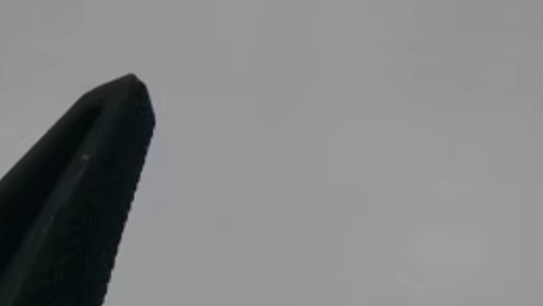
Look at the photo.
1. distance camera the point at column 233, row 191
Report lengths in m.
Roughly 0.297m.
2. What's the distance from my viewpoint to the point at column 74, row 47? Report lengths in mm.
Roughly 370mm.
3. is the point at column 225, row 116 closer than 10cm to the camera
No.
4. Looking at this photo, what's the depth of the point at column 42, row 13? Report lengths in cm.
Roughly 39.3cm.
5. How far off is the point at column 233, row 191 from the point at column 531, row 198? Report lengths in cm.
Roughly 12.9cm.
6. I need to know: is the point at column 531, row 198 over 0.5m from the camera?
No.
